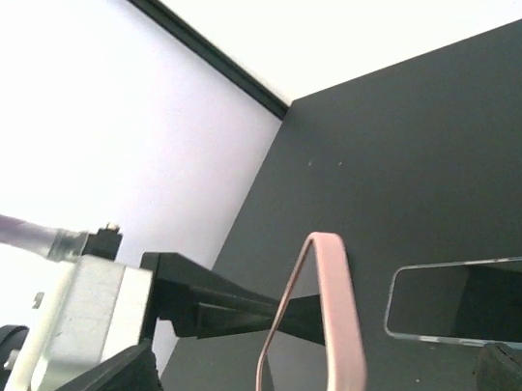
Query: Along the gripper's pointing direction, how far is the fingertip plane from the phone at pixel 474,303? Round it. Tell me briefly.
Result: 20 centimetres in the pointing direction.
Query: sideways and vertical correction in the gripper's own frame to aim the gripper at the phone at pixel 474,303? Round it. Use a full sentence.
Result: The gripper should go 14 centimetres to the right and 13 centimetres down.
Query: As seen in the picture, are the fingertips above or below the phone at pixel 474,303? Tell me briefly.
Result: The fingertips appear below the phone at pixel 474,303 in the picture.
